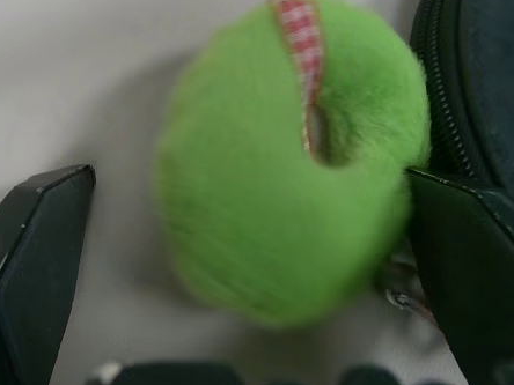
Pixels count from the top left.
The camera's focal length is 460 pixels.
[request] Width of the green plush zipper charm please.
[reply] About 0.053m
